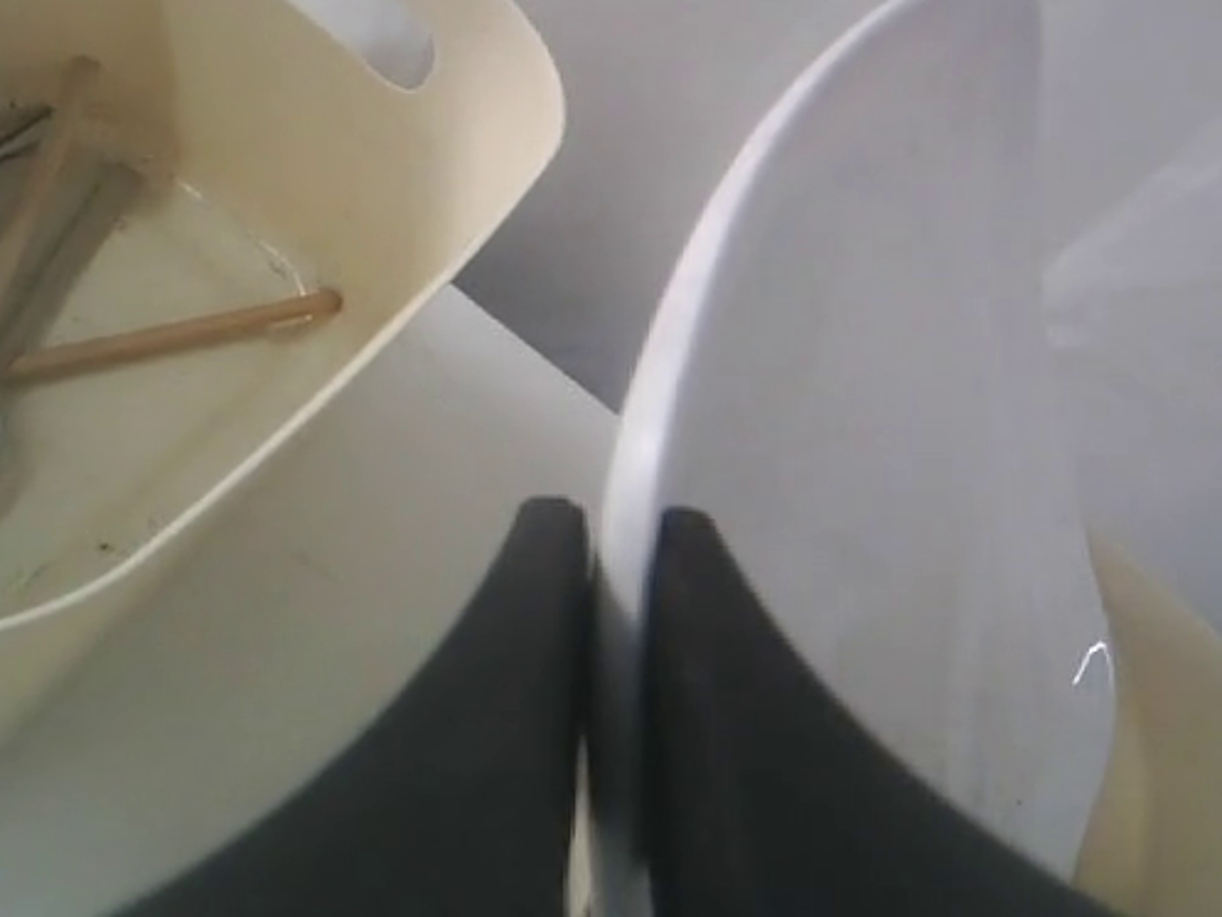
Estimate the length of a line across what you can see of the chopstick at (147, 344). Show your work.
Actual span ≈ 11.1 cm
Edges: (0, 376), (343, 302)
Apparent span = √((343 - 0)² + (376 - 302)²) = 351 px
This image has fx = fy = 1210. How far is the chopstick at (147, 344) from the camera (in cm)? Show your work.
Depth = focal length × actual span / apparent span = 1210 × 11.1 / 351 = 38.3 cm
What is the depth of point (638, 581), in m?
0.093
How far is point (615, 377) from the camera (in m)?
0.515
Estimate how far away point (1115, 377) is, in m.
0.428
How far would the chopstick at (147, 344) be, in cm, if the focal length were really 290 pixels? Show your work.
Depth = focal length × actual span / apparent span = 290 × 11.1 / 351 = 9.2 cm
